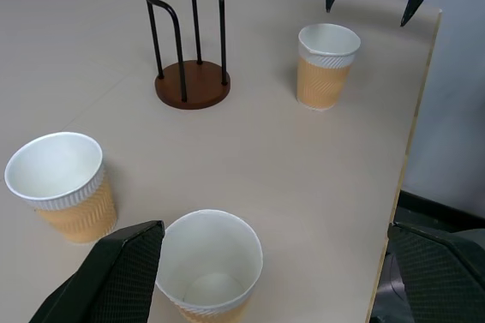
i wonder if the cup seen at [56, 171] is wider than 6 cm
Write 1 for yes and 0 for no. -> 1
